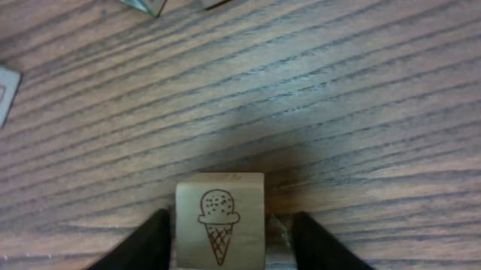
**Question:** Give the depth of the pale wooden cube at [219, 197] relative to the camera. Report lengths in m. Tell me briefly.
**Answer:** About 0.079 m.

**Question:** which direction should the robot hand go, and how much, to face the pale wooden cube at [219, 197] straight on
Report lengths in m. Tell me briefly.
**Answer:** Roughly 0.006 m left and 0.019 m up.

